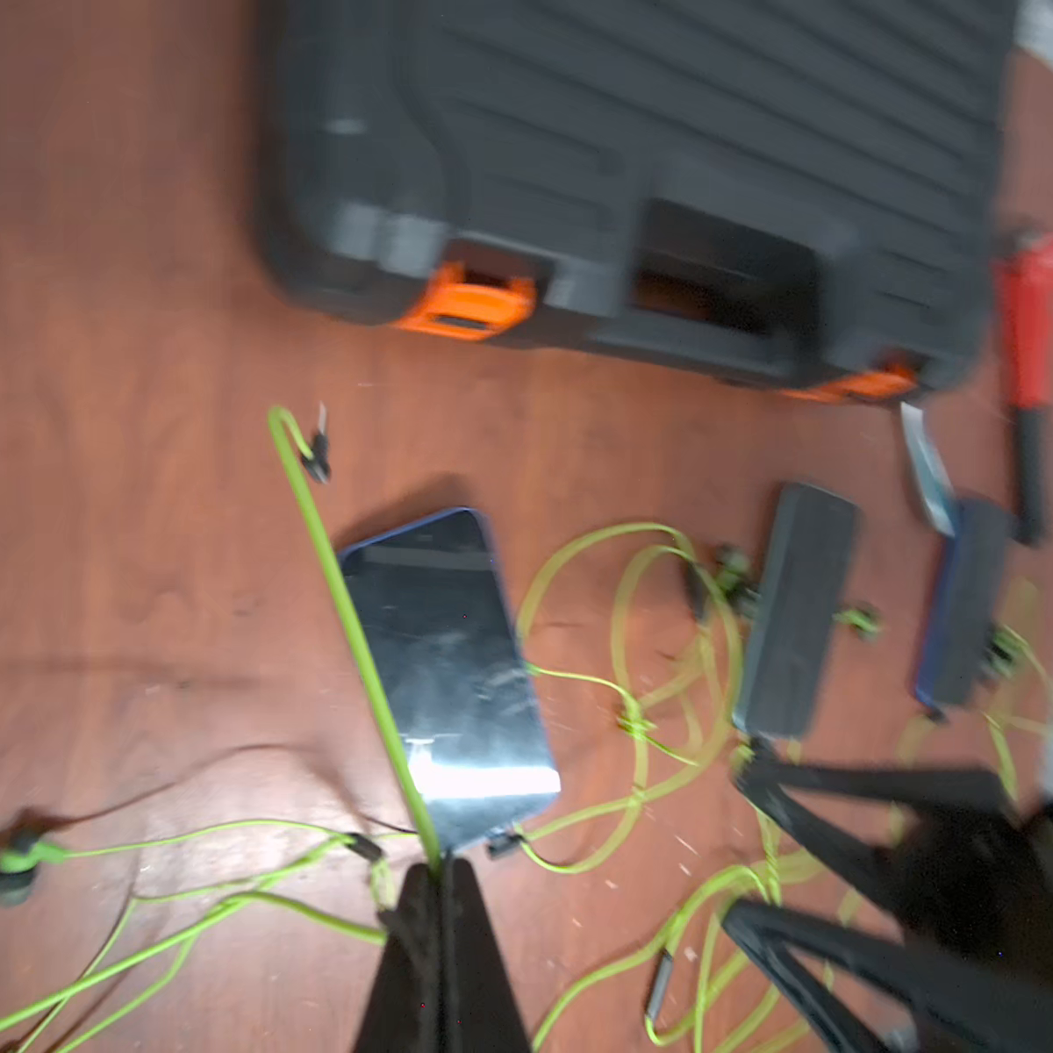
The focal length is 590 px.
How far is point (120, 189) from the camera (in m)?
0.21
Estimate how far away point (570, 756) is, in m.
0.32
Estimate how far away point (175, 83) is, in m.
0.22
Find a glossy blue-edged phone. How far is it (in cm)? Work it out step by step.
Location: (424, 583)
Opposite edges: (406, 527), (508, 825)
Apparent span = sqrt((508 - 406)**2 + (825 - 527)**2) = 315 px
Real span ~ 14.7 cm
Depth = focal length * real span / apparent span = 590 * 14.7 / 315 = 27.5 cm
